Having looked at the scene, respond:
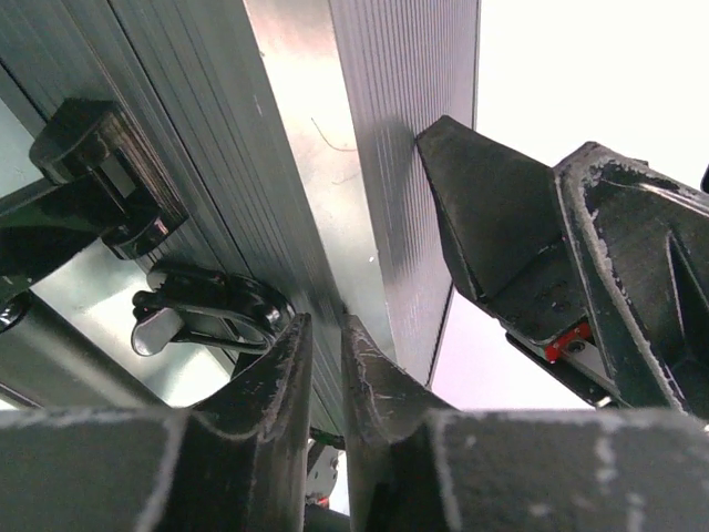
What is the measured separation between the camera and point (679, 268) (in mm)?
131

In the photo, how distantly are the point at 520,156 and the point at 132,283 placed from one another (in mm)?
158

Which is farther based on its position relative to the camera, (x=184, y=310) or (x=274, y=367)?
(x=184, y=310)

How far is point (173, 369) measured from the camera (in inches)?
8.27

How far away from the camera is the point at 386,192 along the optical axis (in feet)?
0.52

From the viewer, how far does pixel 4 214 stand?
9.9cm

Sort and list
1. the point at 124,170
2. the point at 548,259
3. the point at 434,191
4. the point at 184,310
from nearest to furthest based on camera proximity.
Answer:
the point at 124,170 → the point at 184,310 → the point at 434,191 → the point at 548,259

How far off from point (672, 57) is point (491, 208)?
35.8cm

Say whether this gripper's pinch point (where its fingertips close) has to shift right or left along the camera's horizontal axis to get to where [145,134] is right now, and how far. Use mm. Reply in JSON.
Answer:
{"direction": "left", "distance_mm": 38}

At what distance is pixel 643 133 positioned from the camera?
0.45 metres

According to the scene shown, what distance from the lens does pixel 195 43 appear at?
82mm

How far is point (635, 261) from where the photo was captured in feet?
0.40

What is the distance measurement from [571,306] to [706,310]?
2.04 inches

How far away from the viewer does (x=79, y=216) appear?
4.20 inches

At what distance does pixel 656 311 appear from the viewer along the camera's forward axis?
13.0cm

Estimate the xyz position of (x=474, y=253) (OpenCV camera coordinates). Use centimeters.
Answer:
(4.9, -0.5, 19.7)

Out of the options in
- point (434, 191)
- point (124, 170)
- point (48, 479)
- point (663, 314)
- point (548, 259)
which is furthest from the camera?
point (548, 259)

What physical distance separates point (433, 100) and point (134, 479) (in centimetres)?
19.3

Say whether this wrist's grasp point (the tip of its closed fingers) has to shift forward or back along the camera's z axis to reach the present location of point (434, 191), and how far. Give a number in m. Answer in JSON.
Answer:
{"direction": "forward", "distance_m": 0.032}

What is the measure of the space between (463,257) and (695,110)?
37.6 cm

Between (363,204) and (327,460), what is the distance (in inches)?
13.83

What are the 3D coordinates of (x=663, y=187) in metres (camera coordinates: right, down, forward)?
(0.076, -0.019, 0.121)

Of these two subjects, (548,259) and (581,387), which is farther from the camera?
(548,259)

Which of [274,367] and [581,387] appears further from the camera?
[581,387]

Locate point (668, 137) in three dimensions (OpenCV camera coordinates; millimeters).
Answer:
(287, -117, 448)

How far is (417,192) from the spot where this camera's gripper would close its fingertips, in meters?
0.07

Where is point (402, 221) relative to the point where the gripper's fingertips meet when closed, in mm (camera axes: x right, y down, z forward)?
(27, -35, 31)
